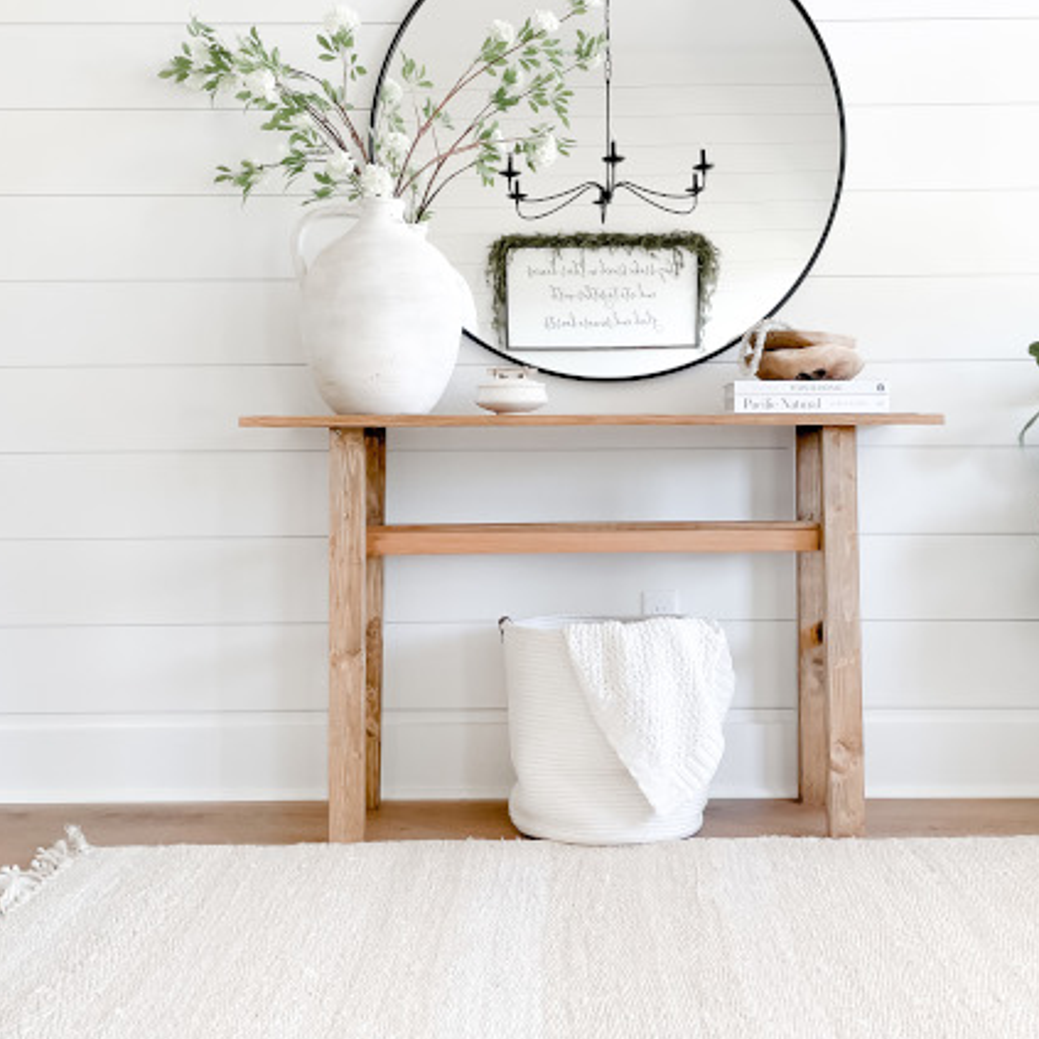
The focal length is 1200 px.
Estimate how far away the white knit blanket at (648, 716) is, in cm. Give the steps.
Edge pixels: (661, 616), (662, 817)
Physical span ≈ 31.2 cm
Span in pixels = √((662 - 661)² + (817 - 616)²) = 201 px
Distance from the camera = focal length · physical span / span in pixels = 1200 · 31.2 / 201 = 186.3 cm
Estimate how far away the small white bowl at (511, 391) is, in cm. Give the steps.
Edge pixels: (477, 393), (547, 393)
Physical span ≈ 11.7 cm
Span in pixels = 547 - 477 = 70 px
Distance from the camera = focal length · physical span / span in pixels = 1200 · 11.7 / 70 = 200.6 cm
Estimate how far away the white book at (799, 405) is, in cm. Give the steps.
Edge pixels: (729, 403), (890, 403)
Physical span ≈ 26.3 cm
Span in pixels = 890 - 729 = 161 px
Distance from the camera = focal length · physical span / span in pixels = 1200 · 26.3 / 161 = 196.0 cm
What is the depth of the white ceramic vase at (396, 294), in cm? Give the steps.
Edge pixels: (385, 197), (385, 416)
Physical span ≈ 35.5 cm
Span in pixels = 416 - 197 = 219 px
Distance from the camera = focal length · physical span / span in pixels = 1200 · 35.5 / 219 = 194.5 cm
